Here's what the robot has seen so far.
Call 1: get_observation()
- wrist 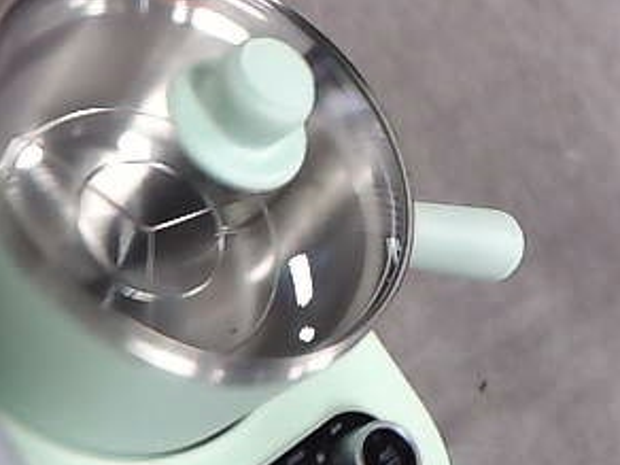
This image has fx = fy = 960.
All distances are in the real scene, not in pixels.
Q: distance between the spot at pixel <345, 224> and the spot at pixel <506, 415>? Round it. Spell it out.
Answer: Twenty-three centimetres
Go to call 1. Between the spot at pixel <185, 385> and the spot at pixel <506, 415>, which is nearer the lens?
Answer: The spot at pixel <185, 385>
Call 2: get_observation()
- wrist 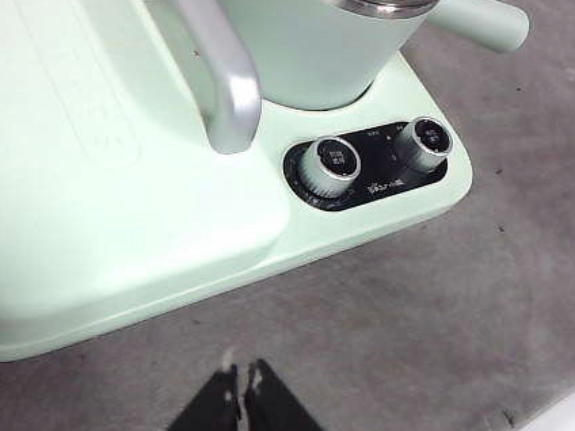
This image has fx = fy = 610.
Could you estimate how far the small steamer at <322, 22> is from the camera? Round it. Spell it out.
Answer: Thirty-four centimetres
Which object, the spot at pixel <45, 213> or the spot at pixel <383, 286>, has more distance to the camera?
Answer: The spot at pixel <383, 286>
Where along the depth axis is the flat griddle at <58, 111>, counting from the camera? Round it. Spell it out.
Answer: Twenty-eight centimetres
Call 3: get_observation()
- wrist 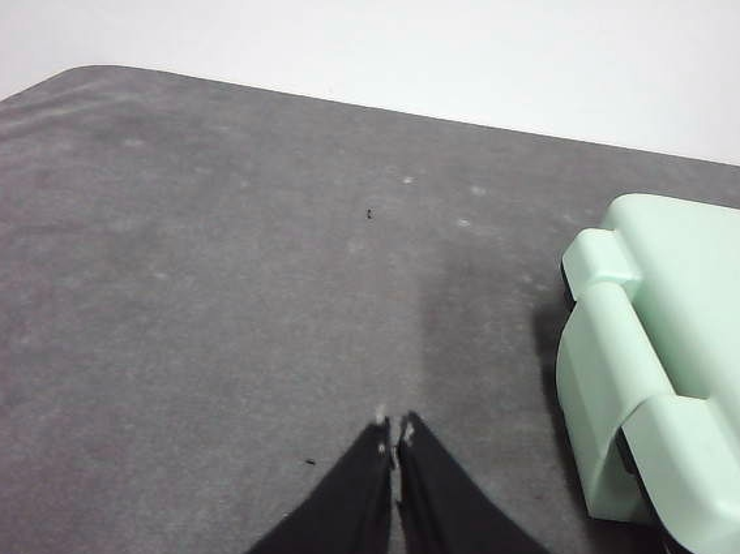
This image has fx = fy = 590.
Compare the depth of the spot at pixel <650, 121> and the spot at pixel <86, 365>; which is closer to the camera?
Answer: The spot at pixel <86, 365>
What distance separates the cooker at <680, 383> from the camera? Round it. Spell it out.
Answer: Twenty-one centimetres
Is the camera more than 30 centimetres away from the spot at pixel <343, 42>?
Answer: Yes
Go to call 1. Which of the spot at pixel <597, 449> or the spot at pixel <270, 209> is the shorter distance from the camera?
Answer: The spot at pixel <270, 209>
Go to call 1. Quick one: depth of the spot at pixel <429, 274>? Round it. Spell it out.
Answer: Fifty-six centimetres
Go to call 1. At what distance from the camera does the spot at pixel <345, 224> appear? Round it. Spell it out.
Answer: Thirty-six centimetres
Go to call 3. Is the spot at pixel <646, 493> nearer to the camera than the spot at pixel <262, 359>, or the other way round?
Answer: The spot at pixel <646, 493>
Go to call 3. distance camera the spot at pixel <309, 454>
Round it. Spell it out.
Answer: Twenty-six centimetres
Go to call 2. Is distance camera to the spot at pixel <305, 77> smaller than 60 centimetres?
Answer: Yes
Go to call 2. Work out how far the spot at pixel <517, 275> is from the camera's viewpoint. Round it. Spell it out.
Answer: Forty-nine centimetres
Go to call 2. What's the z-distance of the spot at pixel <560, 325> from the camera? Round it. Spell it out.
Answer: Forty-eight centimetres
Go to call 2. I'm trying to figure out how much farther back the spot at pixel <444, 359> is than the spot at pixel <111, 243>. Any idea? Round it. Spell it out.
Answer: Sixteen centimetres
